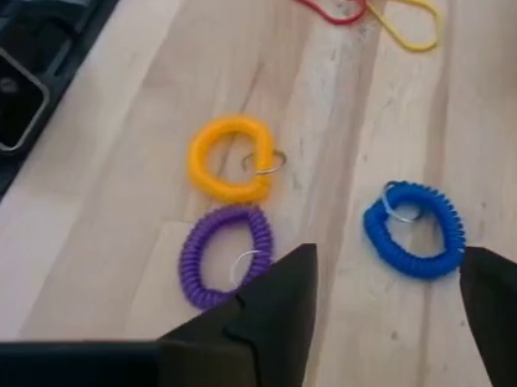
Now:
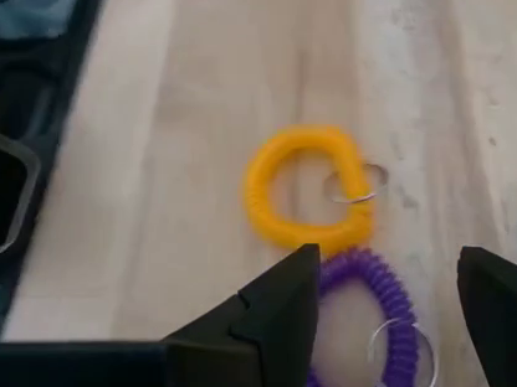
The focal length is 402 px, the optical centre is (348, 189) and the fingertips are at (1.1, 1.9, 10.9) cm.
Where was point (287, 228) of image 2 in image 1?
[211, 182]
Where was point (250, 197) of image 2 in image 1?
[192, 156]
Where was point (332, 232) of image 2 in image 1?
[239, 190]
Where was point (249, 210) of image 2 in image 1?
[188, 165]
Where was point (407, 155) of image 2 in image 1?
[306, 154]
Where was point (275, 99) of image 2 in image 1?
[231, 93]
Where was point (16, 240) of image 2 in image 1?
[22, 144]
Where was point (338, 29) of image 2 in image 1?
[291, 54]
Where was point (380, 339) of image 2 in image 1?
[245, 260]
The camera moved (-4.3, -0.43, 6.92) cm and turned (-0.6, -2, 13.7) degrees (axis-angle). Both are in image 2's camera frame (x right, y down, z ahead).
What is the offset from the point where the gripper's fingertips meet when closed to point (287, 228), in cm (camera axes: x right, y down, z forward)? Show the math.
Same point in image 1: (211, 182)
Lens distortion: small
Without the rotation = (211, 182) rotated by (0.6, 2, -13.7) degrees = (228, 209)
Shift in x = 228 − 287 = -59 px
Pixels from centre = 228 − 348 = -120 px
Depth = (focal length × move right − pixels from centre × move ahead) / shift = (402 × (-4.3) − (-120) × 6.92) / (-59) = (-1728.6 − (-830.4)) / (-59) = -898.2 / (-59) = 15.2 cm
Right of the camera = (x − centre x) × depth / focal length = (287 − 348) × 15.2 / 402 = -2.3 cm
Down from the camera = (y − centre y) × depth / focal length = (228 − 189) × 15.2 / 402 = 1.5 cm
From the fingertips = (right, down, depth) − fingertips = (-2.3, 1.5, 15.2) − (1.1, 1.9, 10.9) = (-3.4, -0.4, 4.3) cm
Would the fingertips close on that exact spot? no
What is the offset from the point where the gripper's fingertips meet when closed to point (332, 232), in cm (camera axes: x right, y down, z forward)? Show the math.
Same point in image 1: (239, 190)
Lens distortion: small
Without the rotation = (239, 190) rotated by (0.6, 2, -13.7) degrees = (257, 210)
Shift in x = 257 − 332 = -75 px
Pixels from centre = 257 − 348 = -91 px
Depth = (focal length × move right − pixels from centre × move ahead) / shift = (402 × (-4.3) − (-91) × 6.92) / (-75) = (-1728.6 − (-629.72)) / (-75) = -1098.88 / (-75) = 14.7 cm
Right of the camera = (x − centre x) × depth / focal length = (332 − 348) × 14.7 / 402 = -0.6 cm
Down from the camera = (y − centre y) × depth / focal length = (232 − 189) × 14.7 / 402 = 1.6 cm
From the fingertips = (right, down, depth) − fingertips = (-0.6, 1.6, 14.7) − (1.1, 1.9, 10.9) = (-1.7, -0.3, 3.8) cm
Would the fingertips close on that exact spot? no
